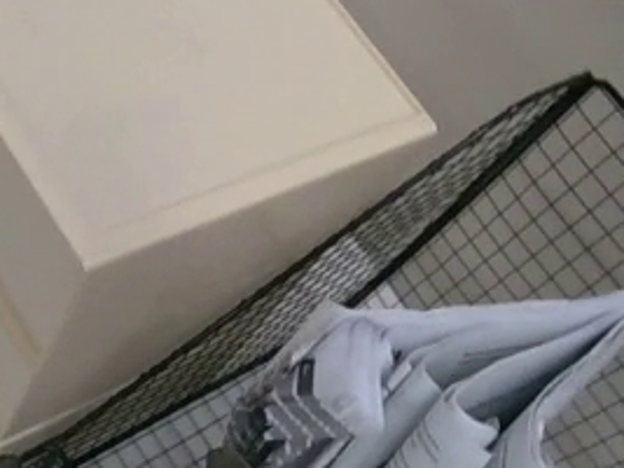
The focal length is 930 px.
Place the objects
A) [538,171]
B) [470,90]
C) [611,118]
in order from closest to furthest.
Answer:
[611,118] → [538,171] → [470,90]

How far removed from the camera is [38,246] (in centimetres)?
29.9

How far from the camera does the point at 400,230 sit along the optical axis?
50.0 centimetres

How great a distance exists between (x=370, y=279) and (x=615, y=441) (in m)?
0.173

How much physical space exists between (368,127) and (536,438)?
0.439 feet

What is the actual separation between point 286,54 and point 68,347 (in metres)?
0.141

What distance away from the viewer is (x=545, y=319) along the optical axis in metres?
0.339

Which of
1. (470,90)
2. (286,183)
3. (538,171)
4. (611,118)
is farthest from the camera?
(470,90)

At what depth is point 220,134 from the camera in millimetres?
335

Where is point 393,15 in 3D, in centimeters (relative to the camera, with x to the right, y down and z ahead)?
(4.9, -13.7, 62.7)

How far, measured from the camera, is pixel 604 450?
582 mm

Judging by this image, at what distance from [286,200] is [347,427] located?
0.283ft

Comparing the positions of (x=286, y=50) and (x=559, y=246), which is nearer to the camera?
(x=286, y=50)

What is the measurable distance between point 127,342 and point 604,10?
12.53 inches

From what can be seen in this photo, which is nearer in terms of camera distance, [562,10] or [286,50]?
[286,50]

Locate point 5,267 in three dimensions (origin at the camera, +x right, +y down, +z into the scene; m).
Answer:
(-0.111, 0.012, 0.325)

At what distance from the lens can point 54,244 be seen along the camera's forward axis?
0.947 ft

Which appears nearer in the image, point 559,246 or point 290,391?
point 290,391

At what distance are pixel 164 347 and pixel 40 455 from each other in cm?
8.9

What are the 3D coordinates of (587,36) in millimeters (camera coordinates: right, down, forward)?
(144, -103, 543)

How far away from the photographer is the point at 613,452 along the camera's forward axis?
57.9cm

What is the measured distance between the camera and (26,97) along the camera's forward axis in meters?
0.306

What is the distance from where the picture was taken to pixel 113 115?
318 millimetres
